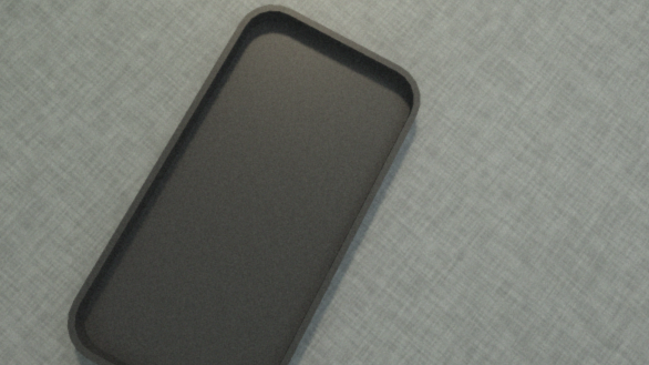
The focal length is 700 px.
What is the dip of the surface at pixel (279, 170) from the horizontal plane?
0°
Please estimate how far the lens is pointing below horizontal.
83°
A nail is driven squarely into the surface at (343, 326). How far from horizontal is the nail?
90°
